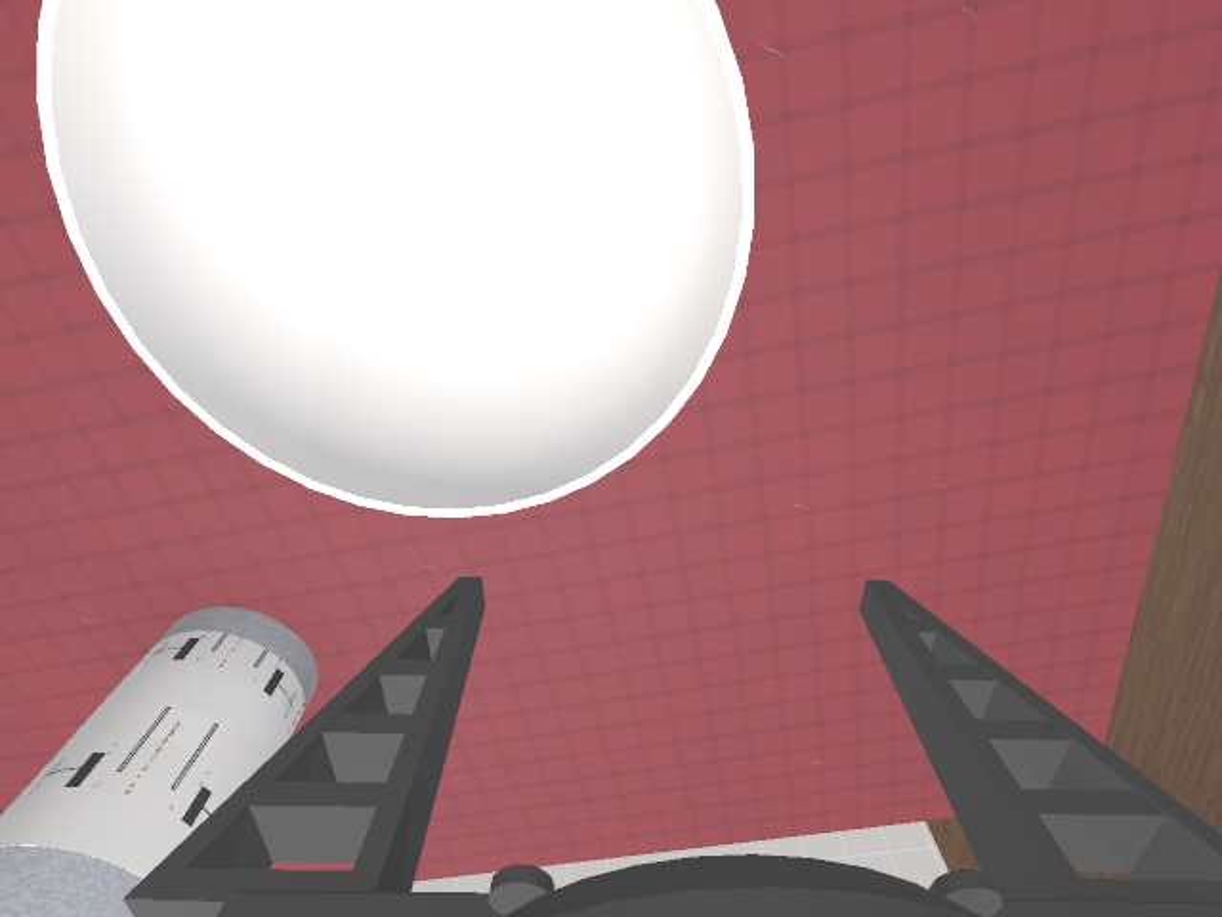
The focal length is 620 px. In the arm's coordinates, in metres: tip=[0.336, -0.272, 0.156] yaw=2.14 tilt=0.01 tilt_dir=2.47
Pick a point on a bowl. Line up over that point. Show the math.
Bowl: pixel (409, 226)
Going straight down, the gripper lands at: (644, 397)
Error right in the picture ≈ -0.074 m
Error up in the picture ≈ 0.045 m
Picture right, in the arm's axes = (cos(yaw), sin(yaw)) = (cos(2.14), sin(2.14)) = (-0.539, 0.842)
Picture up, in the arm's axes = (-sin(yaw), cos(yaw)) = (-0.842, -0.539)
Move = error right × picture right + error up × picture up = -0.074 × (-0.539, 0.842) + 0.045 × (-0.842, -0.539) = (0.002, -0.087) m
Goal = tip + move = (0.336, -0.272) + (0.002, -0.087) = (0.338, -0.359) m
Distance to move = √(0.002² + (-0.087)²) = 0.087 m
Lined up to begin with (within 0.02 m)? 0.087 ≥ 0.02, so no
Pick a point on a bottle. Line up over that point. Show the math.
Bottle: pixel (153, 763)
Going straight down, the gripper lands at: (644, 397)
Error right in the picture ≈ -0.164 m
Error up in the picture ≈ -0.117 m
Picture right, in the arm's axes = (cos(yaw), sin(yaw)) = (cos(2.14), sin(2.14)) = (-0.539, 0.842)
Picture up, in the arm's axes = (-sin(yaw), cos(yaw)) = (-0.842, -0.539)
Move = error right × picture right + error up × picture up = -0.164 × (-0.539, 0.842) + (-0.117) × (-0.842, -0.539) = (0.187, -0.075) m
Goal = tip + move = (0.336, -0.272) + (0.187, -0.075) = (0.523, -0.347) m
Distance to move = √(0.187² + (-0.075)²) = 0.201 m
Lined up to begin with (within 0.02 m)? 0.201 ≥ 0.02, so no
